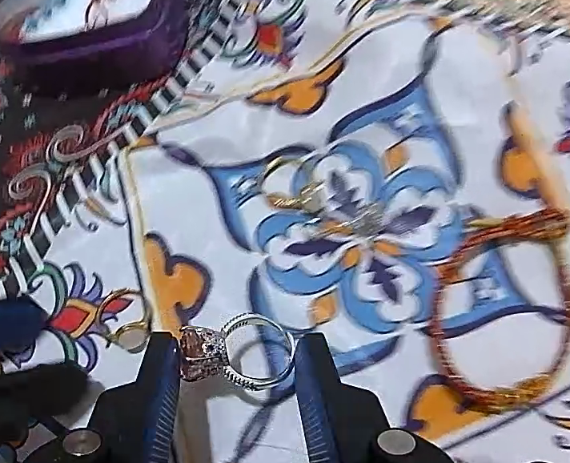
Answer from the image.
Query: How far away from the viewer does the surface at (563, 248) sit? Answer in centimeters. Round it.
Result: Close to 15 centimeters.
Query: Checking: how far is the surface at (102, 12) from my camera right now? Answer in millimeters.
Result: 202 millimeters.
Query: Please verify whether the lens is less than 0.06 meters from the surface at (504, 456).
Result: No
